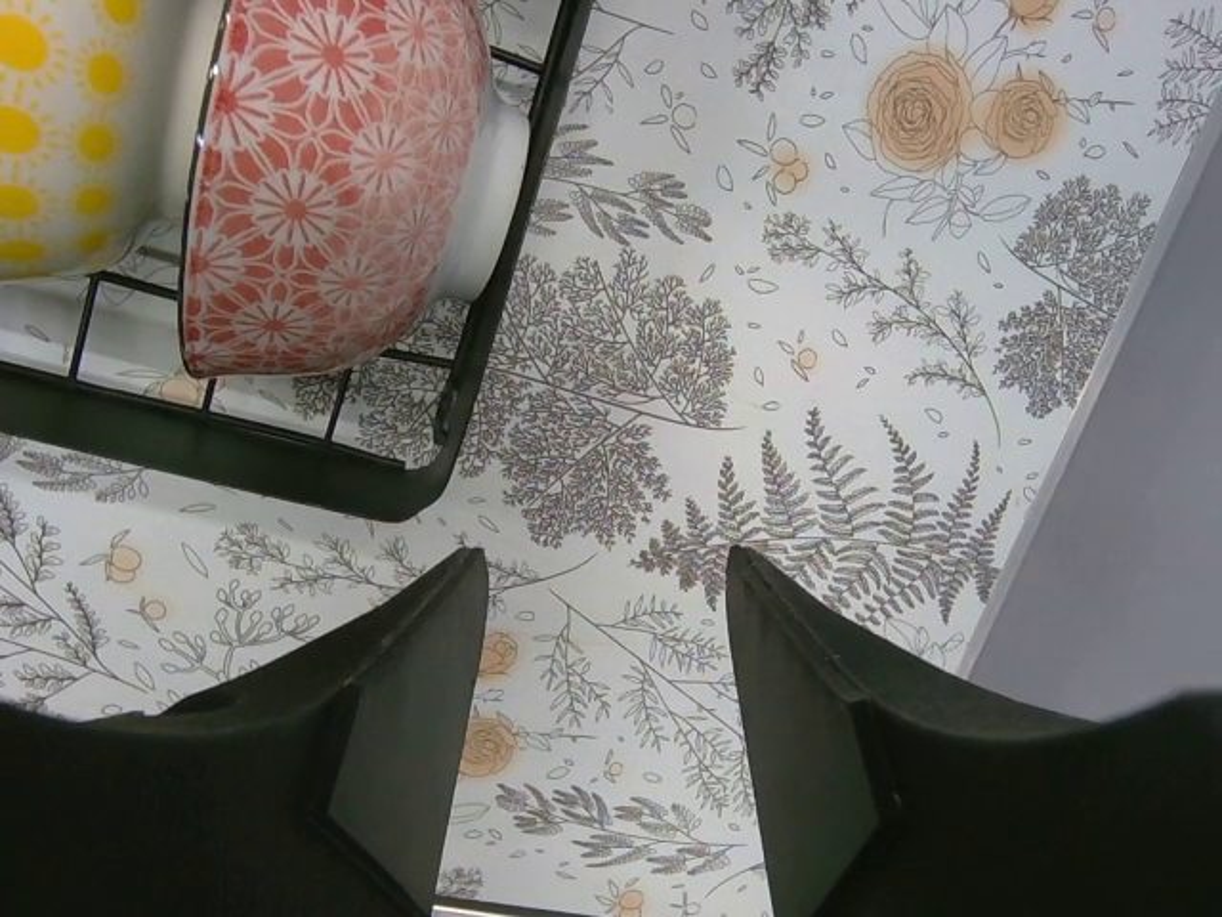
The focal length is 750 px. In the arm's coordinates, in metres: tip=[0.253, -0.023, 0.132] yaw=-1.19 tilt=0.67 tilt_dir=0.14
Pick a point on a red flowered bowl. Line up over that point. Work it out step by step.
Red flowered bowl: at (325, 172)
Where the gripper would land: (546, 446)
Gap right in the picture ≈ -0.047 m
Gap up in the picture ≈ 0.073 m
Picture right, in the arm's axes = (cos(yaw), sin(yaw)) = (cos(-1.19), sin(-1.19)) = (0.372, -0.928)
Picture up, in the arm's axes = (-sin(yaw), cos(yaw)) = (0.928, 0.372)
Move = gap right × picture right + gap up × picture up = -0.047 × (0.372, -0.928) + 0.073 × (0.928, 0.372) = (0.050, 0.071) m
Target = tip + move = (0.253, -0.023) + (0.050, 0.071) = (0.303, 0.048) m
Distance to move = √(0.050² + 0.071²) = 0.087 m
Lined up to begin with (within 0.02 m)? 0.087 ≥ 0.02, so no
